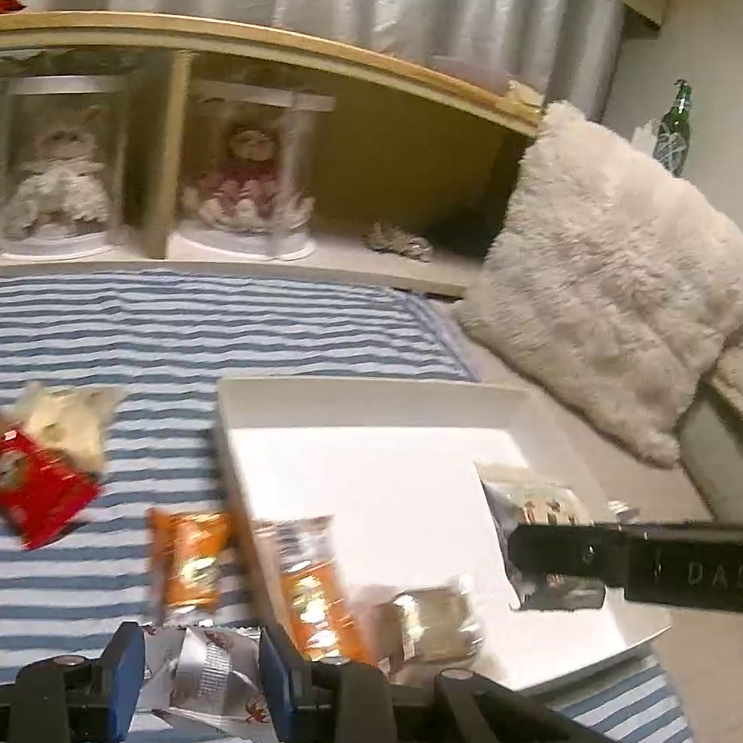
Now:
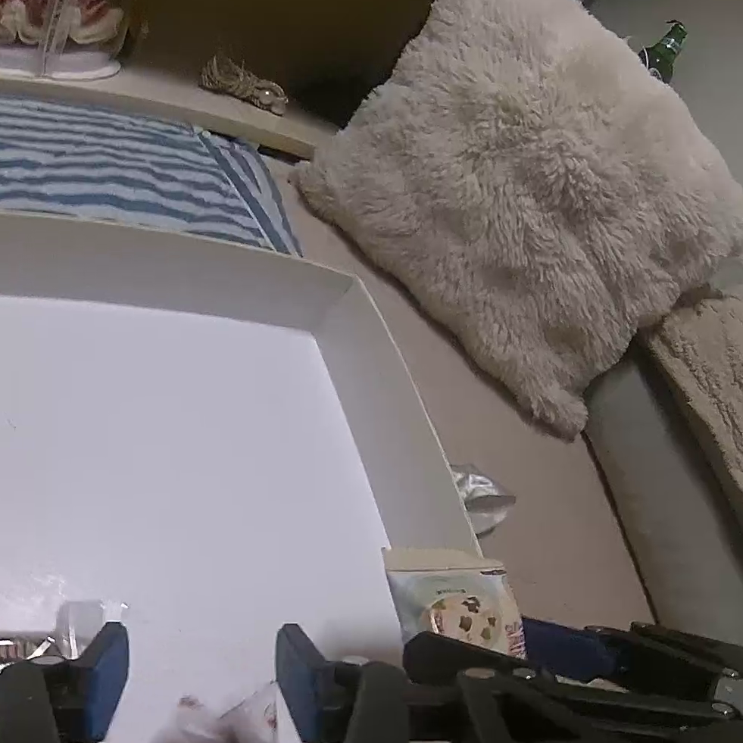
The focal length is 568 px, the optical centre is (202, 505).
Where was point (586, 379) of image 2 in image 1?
[673, 420]
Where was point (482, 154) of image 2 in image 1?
[578, 281]
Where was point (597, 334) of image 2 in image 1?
[673, 387]
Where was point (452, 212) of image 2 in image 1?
[568, 326]
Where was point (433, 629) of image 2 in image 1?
hidden
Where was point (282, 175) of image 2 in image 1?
[445, 314]
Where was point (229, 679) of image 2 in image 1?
[519, 615]
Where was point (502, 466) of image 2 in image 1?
[627, 494]
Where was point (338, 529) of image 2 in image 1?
hidden
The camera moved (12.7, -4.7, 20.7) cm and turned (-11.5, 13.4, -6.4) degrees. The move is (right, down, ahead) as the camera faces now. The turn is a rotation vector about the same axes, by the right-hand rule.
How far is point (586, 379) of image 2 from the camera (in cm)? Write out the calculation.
In image 1: (673, 420)
Lens distortion: too large to triangulate
Depth: about 43.6 cm
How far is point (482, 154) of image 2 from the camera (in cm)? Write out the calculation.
In image 1: (578, 281)
Lens distortion: too large to triangulate
Depth: about 35.1 cm
